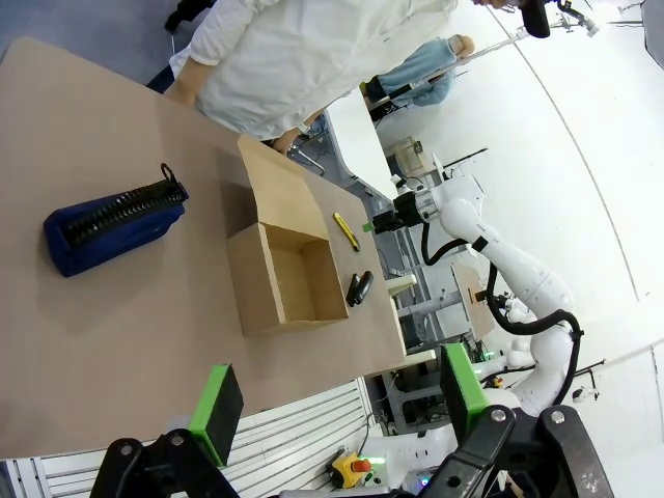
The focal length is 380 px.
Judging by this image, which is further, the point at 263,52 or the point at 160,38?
the point at 160,38

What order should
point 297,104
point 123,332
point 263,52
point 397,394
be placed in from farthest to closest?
point 397,394 → point 297,104 → point 263,52 → point 123,332

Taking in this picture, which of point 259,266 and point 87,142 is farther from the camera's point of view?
point 259,266

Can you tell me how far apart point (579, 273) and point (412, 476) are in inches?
140.92

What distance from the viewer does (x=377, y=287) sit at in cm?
120.8

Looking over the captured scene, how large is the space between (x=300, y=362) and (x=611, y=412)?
13.538 ft

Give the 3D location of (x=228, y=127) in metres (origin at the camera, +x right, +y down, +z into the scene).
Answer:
(-0.258, -0.315, 0.868)

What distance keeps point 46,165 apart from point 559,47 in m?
5.29

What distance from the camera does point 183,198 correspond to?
49.2cm

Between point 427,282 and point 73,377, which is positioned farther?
point 427,282

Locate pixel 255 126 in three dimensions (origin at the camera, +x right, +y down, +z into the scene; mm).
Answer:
(-192, -319, 883)

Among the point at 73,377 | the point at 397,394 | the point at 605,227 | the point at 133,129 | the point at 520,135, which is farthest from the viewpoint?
the point at 520,135

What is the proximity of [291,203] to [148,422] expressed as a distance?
1.643 feet

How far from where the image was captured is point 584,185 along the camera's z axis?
352.8 cm

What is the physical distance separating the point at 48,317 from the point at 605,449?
4762 millimetres

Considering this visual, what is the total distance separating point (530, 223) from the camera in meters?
3.85

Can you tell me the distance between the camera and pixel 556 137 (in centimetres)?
372.5

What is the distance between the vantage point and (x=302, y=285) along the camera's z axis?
0.84 metres

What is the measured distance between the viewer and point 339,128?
1439mm

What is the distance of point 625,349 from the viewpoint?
10.020 feet

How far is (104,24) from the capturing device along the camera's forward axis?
1405 mm

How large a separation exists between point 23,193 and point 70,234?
12.0 centimetres

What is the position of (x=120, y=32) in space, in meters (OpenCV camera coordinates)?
(-1.109, -1.159, 1.495)
